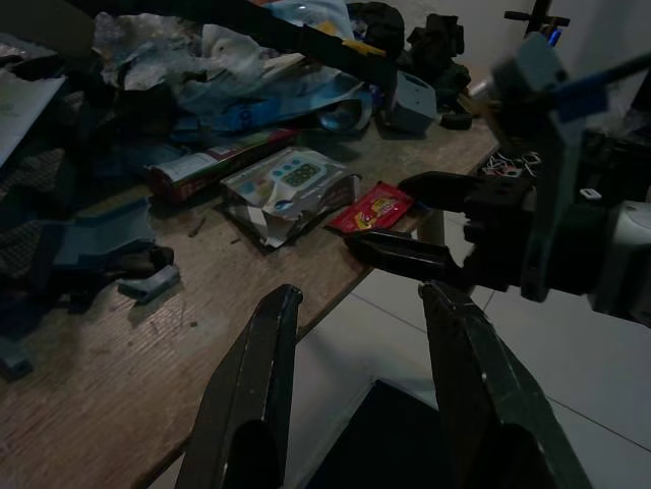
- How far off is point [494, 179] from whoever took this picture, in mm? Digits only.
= 284
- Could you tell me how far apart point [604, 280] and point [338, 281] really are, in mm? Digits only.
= 148
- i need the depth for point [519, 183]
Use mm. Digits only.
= 269
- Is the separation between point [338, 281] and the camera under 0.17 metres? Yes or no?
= No.
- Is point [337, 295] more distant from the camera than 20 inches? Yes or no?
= No.
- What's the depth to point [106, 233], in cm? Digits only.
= 27.9
